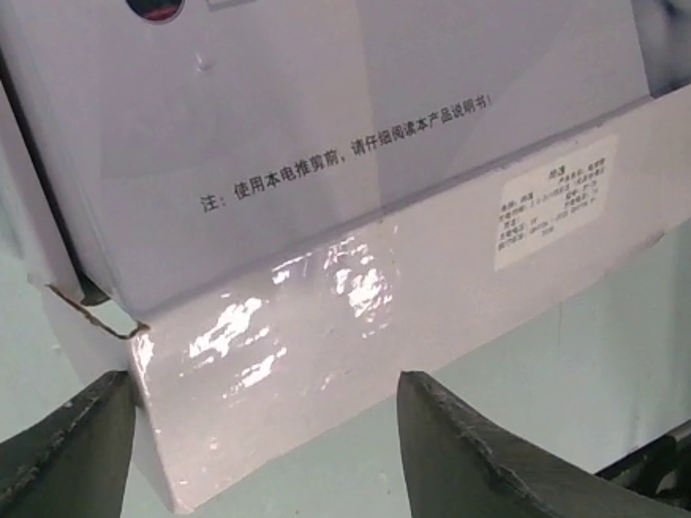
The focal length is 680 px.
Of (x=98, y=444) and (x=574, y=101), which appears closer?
(x=98, y=444)

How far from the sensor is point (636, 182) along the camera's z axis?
22.4cm

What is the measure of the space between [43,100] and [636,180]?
176 mm

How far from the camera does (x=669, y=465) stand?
1.485 feet

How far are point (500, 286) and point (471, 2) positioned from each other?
0.076 meters

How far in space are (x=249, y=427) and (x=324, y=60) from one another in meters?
0.087

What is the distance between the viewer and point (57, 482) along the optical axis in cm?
8.3

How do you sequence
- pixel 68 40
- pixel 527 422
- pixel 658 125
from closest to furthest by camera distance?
1. pixel 68 40
2. pixel 658 125
3. pixel 527 422

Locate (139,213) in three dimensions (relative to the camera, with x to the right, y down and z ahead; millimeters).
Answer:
(-41, -9, 134)

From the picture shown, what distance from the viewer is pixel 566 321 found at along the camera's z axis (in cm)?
37.2

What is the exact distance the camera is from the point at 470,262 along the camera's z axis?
0.187 m

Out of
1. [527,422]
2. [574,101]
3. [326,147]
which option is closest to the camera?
[326,147]

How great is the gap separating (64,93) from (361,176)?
68mm

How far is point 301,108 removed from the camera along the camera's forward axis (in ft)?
0.502

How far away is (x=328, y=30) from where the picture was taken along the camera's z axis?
0.514 feet

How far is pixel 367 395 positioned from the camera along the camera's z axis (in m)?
0.181

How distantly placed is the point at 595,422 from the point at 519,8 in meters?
0.288

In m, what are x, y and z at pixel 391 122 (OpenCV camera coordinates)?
(0.010, -0.032, 0.166)

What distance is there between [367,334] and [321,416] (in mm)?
24

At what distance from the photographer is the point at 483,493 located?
0.086 metres

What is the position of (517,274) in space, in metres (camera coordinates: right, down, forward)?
(0.049, 0.005, 0.202)

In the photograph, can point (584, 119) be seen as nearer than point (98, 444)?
No

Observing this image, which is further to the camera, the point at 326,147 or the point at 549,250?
the point at 549,250
